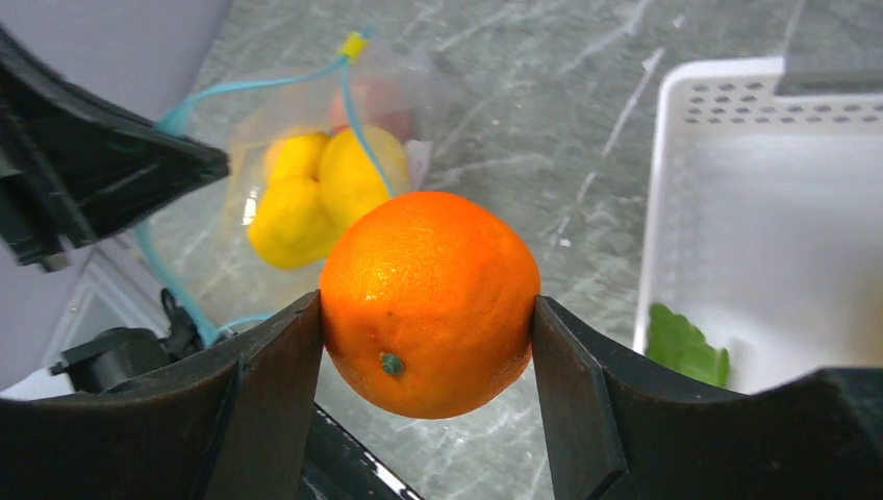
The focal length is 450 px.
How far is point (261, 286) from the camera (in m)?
0.493
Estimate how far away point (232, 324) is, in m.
0.501
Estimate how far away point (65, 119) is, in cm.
19.2
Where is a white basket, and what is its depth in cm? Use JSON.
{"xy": [764, 233], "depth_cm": 32.1}
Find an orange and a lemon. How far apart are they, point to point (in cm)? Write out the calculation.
Orange: pixel (430, 280), depth ≈ 12.6 cm
Lemon: pixel (293, 229), depth ≈ 32.9 cm
Offset across the image ≈ 11.1 cm
Depth offset = 32.9 - 12.6 = 20.3 cm
Straight-line distance = √(offset across the image² + depth offset²) = √(11.1² + 20.3²) = 23.1 cm
